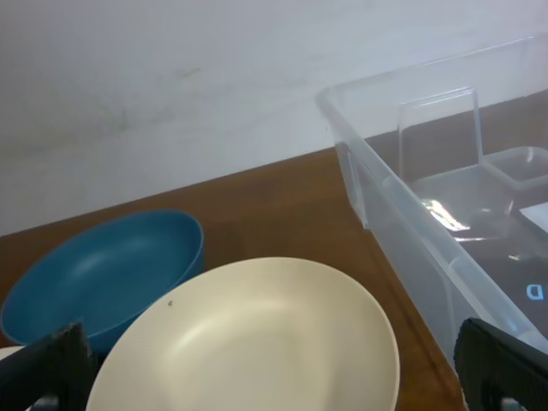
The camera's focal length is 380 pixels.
> Looking at this photo, would you say the round cream shallow bowl at (259, 337) is nearer to the camera than the dark blue round plate at (100, 276)?
yes
> What is the depth value of the spot at (85, 155) (m)? Reply in plain English.
Depth: 0.578 m.
> I'm trying to figure out if the spot at (137, 314) or the spot at (230, 149) is closer to the camera. Which? Reply in plain English.
The spot at (137, 314) sits closer.
> Distance from the dark blue round plate at (100, 276) to the round cream shallow bowl at (259, 337) (m)? Reply in plain English.
Somewhere around 0.233 m.
